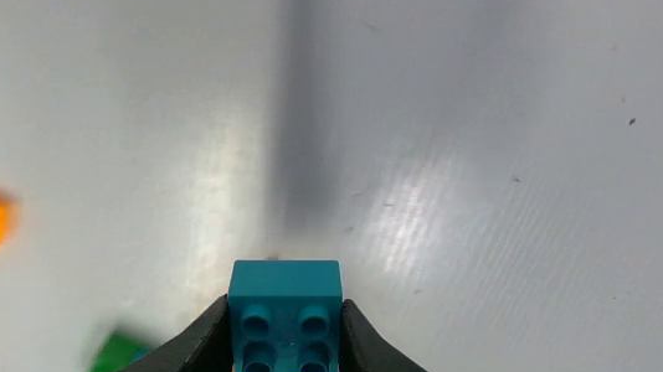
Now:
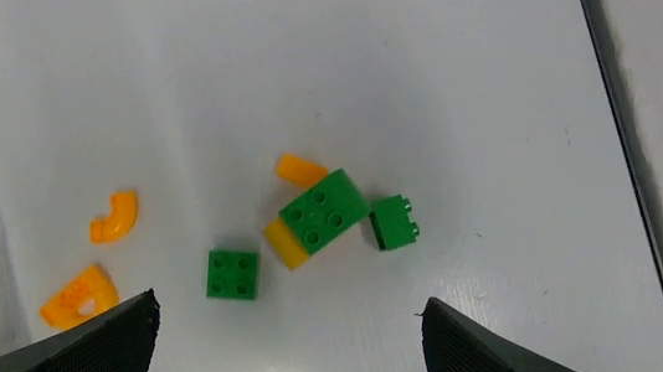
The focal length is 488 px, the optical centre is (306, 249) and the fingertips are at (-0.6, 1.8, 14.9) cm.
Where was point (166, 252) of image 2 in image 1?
[38, 305]
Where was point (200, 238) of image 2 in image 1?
[93, 311]
